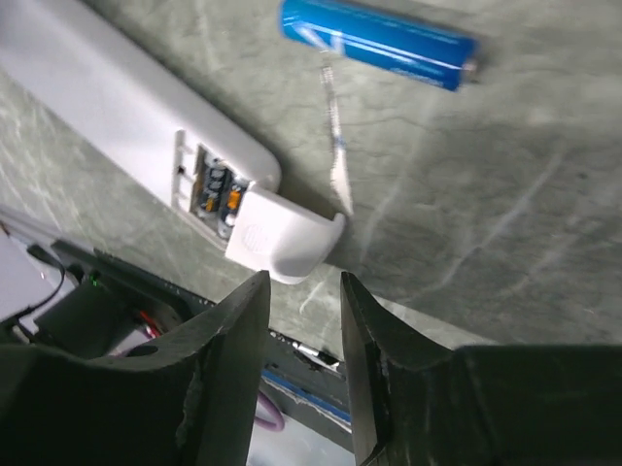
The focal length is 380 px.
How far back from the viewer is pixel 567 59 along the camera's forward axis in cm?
7.0

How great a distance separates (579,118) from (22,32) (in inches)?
6.87

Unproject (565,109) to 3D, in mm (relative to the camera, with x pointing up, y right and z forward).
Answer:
(24, 49, 75)

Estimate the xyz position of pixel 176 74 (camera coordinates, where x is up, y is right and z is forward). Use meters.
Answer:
(0.054, -0.049, 0.132)

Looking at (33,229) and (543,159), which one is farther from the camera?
(33,229)

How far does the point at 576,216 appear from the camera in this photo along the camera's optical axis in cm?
8.7

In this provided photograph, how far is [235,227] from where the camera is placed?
14.1cm

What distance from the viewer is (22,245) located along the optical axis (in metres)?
0.511

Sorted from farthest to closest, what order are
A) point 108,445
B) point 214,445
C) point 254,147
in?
point 254,147 → point 214,445 → point 108,445

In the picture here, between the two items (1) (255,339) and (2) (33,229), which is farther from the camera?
(2) (33,229)

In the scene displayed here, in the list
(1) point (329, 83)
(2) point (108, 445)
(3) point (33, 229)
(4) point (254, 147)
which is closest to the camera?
(2) point (108, 445)

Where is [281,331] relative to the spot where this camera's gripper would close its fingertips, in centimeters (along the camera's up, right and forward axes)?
(-4.0, -1.6, 7.3)

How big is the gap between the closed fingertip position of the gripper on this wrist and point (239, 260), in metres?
0.028

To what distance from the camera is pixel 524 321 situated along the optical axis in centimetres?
11.6

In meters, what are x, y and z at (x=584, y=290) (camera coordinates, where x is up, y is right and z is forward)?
(-0.015, 0.069, 0.098)

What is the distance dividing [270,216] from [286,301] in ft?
0.257

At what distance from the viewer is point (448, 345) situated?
14.4 cm

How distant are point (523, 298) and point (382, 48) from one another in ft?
0.265

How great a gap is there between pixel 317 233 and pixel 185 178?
5.6cm

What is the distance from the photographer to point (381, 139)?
0.338 feet

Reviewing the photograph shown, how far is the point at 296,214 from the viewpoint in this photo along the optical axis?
0.124 m

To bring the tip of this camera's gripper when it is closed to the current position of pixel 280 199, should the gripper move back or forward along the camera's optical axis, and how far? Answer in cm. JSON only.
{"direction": "back", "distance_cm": 2.5}

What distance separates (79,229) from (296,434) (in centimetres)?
25.9

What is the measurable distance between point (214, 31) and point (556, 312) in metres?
0.127

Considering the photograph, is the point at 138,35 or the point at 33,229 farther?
the point at 33,229

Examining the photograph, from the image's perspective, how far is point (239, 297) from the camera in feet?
0.366

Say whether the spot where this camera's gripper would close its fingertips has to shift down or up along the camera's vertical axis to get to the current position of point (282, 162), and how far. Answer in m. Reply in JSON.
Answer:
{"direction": "up", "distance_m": 0.042}
